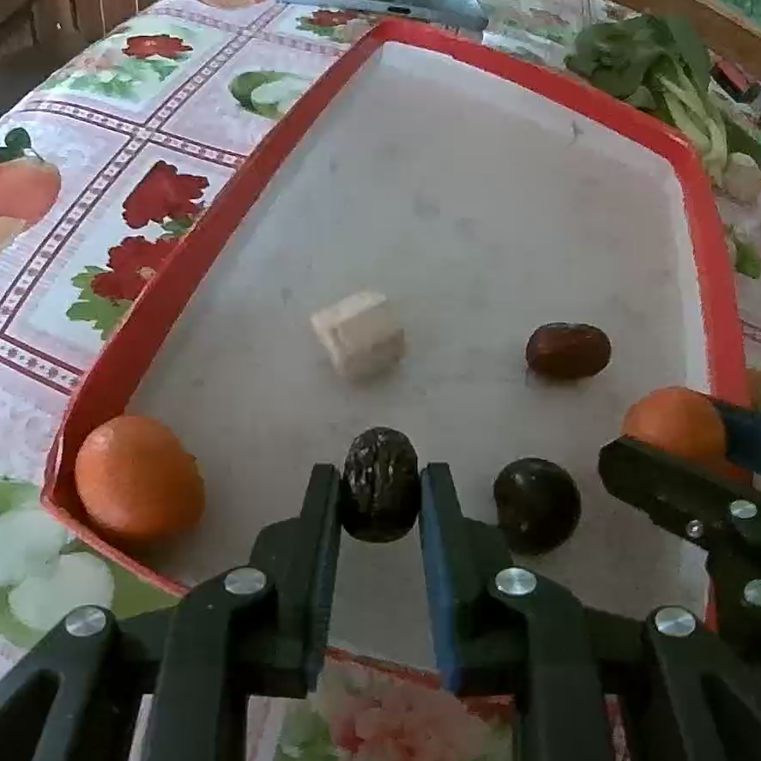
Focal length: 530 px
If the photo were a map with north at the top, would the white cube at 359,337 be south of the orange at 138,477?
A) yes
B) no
B) no

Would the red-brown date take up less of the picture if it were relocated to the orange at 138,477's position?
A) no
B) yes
A) no

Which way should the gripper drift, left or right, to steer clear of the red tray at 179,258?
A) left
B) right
B) right

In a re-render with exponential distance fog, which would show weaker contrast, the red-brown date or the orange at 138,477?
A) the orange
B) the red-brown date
B) the red-brown date

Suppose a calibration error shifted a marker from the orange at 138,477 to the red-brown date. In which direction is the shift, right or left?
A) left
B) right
B) right

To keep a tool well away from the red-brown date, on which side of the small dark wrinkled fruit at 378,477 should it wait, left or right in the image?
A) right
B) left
B) left

